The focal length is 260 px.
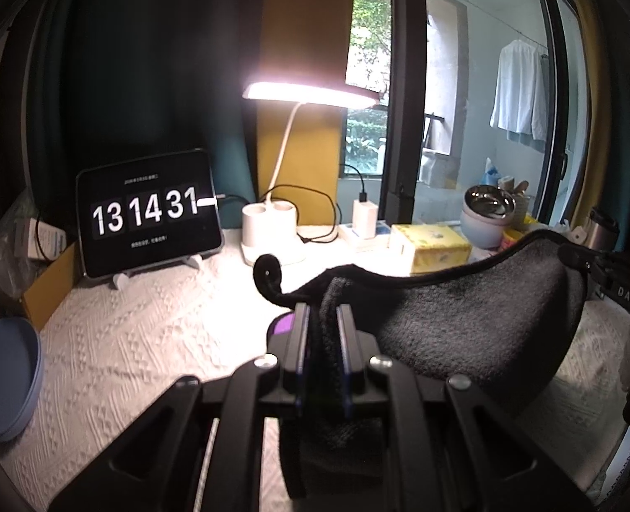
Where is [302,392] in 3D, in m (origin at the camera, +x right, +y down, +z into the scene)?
(-0.004, 0.042, 0.071)

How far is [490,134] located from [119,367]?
9.207 feet

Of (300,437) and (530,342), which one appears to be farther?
(530,342)

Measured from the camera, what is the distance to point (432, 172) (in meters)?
2.07

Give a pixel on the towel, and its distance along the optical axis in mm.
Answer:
(469, 318), 130 mm

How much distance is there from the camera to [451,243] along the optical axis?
0.38 meters

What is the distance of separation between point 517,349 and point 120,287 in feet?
1.51

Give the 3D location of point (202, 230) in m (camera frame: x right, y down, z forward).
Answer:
(-0.184, -0.040, 0.392)

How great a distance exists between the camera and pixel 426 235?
1.310 feet

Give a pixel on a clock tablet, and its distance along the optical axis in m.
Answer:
(149, 213), 0.345 m

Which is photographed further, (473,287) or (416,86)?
(416,86)

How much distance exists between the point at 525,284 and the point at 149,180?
49.9cm

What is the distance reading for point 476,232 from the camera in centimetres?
45.1

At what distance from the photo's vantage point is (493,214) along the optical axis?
437 mm

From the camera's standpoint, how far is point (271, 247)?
1.388ft

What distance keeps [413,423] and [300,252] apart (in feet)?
1.25

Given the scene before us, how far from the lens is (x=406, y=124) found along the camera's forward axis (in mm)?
530

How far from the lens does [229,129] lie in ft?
1.21

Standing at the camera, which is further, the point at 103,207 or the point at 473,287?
the point at 103,207

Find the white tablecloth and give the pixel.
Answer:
(125,347)
